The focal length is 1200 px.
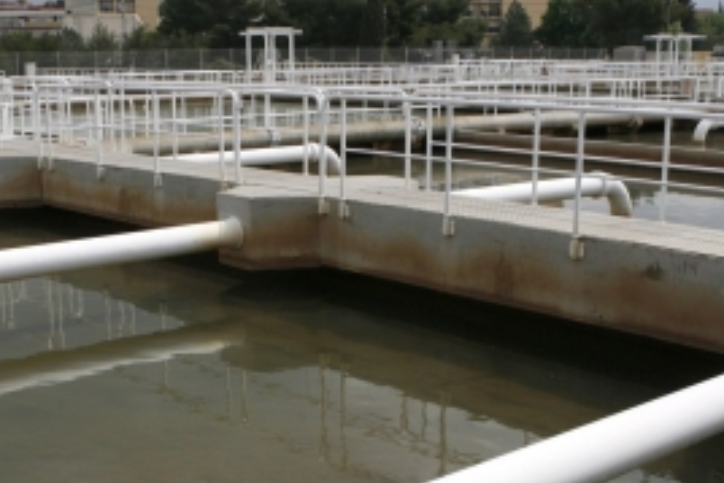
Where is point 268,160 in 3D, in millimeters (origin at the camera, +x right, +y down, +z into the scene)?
(-1356, -1167, 17399)

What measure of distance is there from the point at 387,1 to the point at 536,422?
6459cm

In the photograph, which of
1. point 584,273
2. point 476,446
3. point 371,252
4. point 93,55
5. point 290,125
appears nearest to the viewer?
point 476,446

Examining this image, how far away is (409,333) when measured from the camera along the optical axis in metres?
11.2

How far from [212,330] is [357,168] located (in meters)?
15.1

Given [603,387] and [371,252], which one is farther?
[371,252]

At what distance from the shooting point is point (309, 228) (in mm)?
12680

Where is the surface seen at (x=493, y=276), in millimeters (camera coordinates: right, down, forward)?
(1188, 324, 10928)

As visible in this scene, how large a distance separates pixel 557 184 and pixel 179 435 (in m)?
6.51

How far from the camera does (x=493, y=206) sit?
11633 mm

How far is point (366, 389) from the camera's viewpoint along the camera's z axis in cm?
948

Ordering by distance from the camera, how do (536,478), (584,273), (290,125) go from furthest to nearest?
(290,125) > (584,273) > (536,478)

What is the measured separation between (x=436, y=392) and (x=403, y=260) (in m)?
2.58

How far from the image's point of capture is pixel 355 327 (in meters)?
11.4

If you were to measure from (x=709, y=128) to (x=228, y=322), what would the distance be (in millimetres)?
18778

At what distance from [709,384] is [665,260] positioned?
8.63 ft

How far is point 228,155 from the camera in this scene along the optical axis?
17478 mm

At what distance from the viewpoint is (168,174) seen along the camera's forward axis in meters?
14.4

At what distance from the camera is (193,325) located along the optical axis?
11494mm

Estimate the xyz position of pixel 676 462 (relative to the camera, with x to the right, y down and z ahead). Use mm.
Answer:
(2069, 1461, 7881)

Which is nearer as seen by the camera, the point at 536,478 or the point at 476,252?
the point at 536,478

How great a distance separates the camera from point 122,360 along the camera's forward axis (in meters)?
10.2
